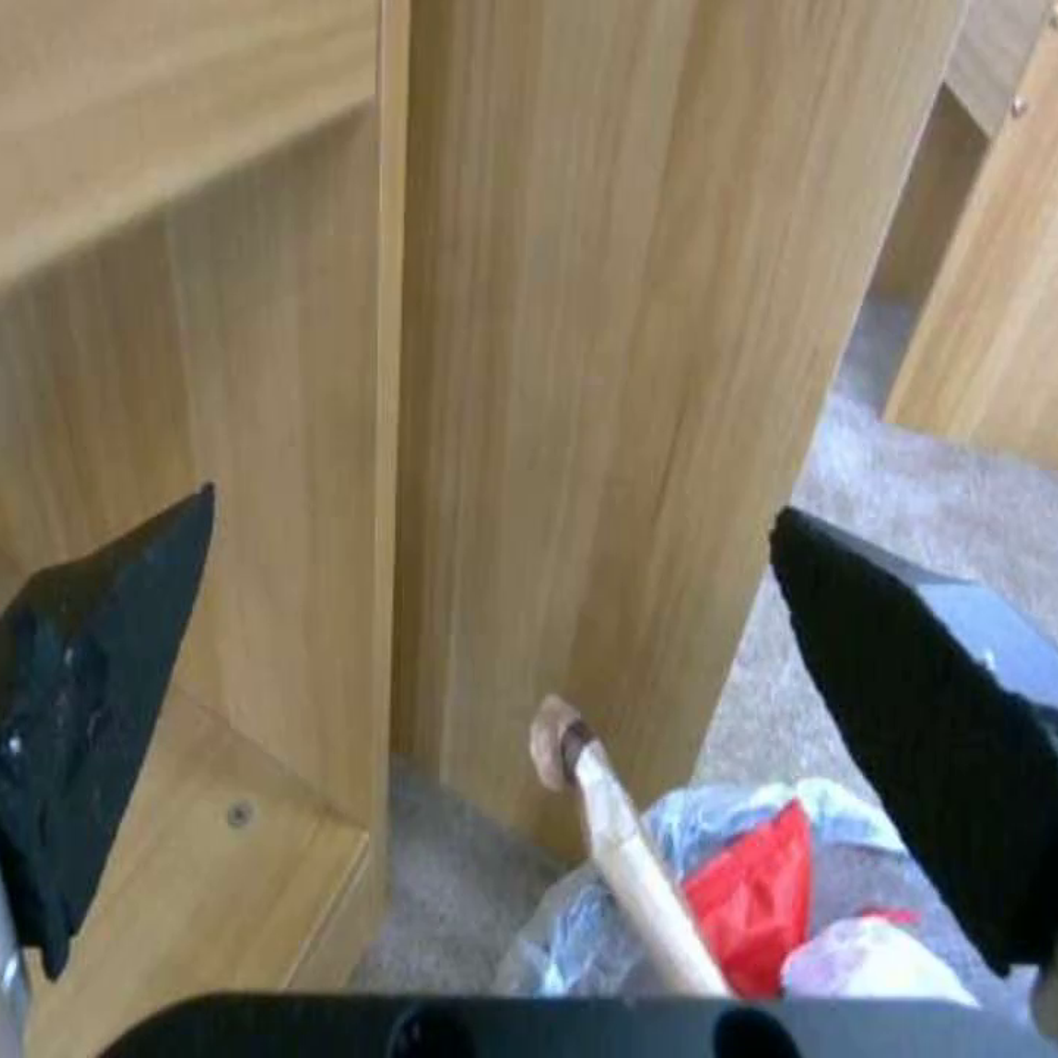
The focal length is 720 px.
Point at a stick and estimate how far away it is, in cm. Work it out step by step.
Position in the image: (632, 860)
Opposite edges: (596, 869), (648, 841)
Size in the image = sqrt((648 - 596)**2 + (869 - 841)**2) = 59 px
Physical size ~ 1.7 cm
Depth = focal length * physical size / size in the image = 720 * 1.7 / 59 = 20.7 cm
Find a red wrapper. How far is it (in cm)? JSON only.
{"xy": [763, 902], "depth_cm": 22.9}
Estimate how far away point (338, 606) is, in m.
0.35
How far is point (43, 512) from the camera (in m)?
0.47
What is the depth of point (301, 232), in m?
0.27
